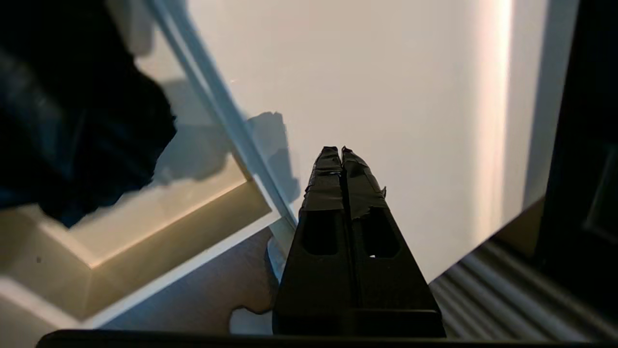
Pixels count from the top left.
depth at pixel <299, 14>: 16.0 cm
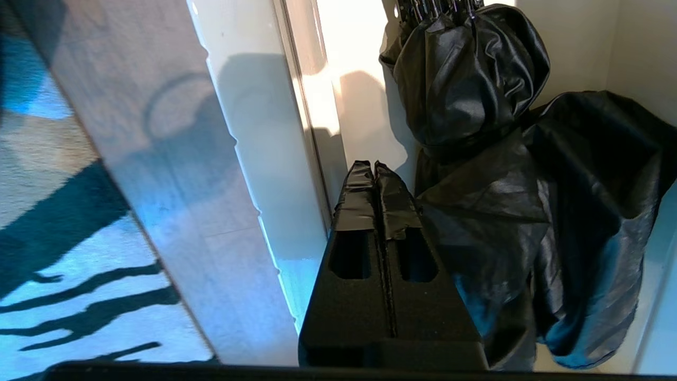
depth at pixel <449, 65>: 18.1 cm
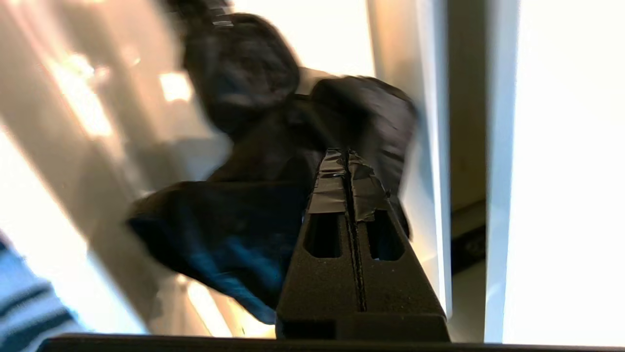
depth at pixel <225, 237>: 14.5 cm
